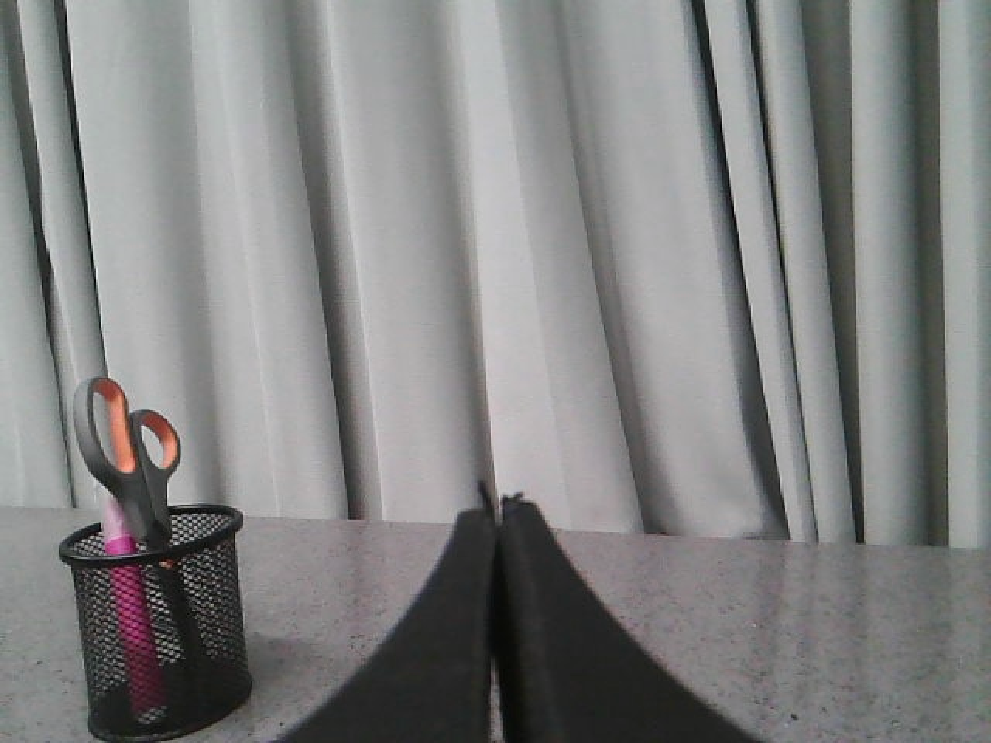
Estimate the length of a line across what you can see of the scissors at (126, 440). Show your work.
Actual size: about 8.5 cm
Edge pixels: (88, 379), (166, 504)
Size in the image = sqrt((166 - 88)^2 + (504 - 379)^2) = 147 px
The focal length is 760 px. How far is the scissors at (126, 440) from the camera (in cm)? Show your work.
Depth = focal length * actual size / size in the image = 760 * 8.5 / 147 = 43.9 cm
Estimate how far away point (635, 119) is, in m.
0.63
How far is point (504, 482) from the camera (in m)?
0.69
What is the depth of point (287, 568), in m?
0.61
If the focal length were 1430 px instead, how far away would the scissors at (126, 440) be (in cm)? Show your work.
Depth = focal length * actual size / size in the image = 1430 * 8.5 / 147 = 82.7 cm
